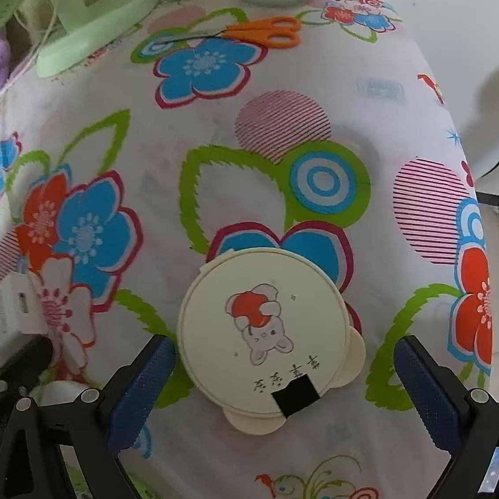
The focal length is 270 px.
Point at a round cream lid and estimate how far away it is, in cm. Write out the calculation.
Location: (262, 318)
Edge pixels: (216, 258), (293, 379)
Apparent size = sqrt((293 - 216)^2 + (379 - 258)^2) = 143 px
True size ≈ 6.2 cm
Distance = focal length * true size / apparent size = 270 * 6.2 / 143 = 11.7 cm
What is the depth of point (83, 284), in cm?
12.0
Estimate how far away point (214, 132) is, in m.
0.139
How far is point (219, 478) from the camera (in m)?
0.103
